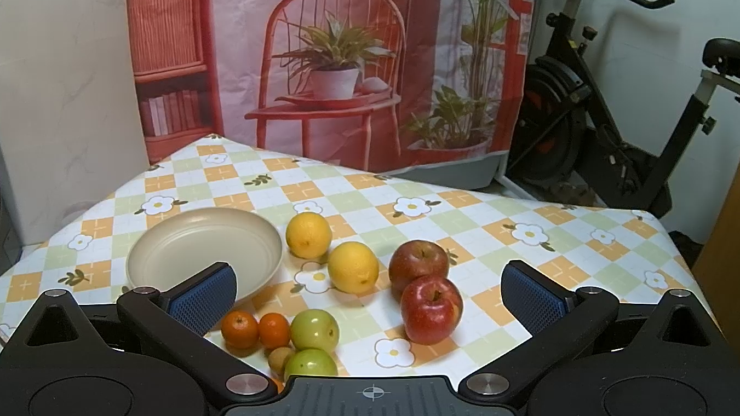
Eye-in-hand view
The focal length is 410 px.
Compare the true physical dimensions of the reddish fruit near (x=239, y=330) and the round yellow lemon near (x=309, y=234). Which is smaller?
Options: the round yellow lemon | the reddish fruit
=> the reddish fruit
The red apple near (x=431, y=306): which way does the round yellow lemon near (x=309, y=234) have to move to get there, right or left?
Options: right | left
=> right
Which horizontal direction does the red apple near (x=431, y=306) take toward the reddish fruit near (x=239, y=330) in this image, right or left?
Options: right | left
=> left
